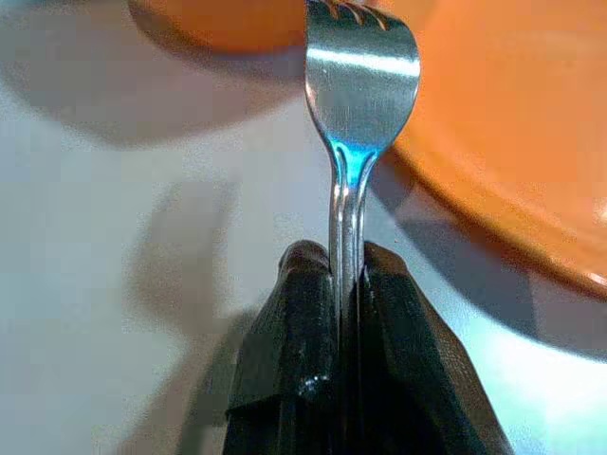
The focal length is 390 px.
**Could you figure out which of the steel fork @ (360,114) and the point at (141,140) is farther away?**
The point at (141,140) is further.

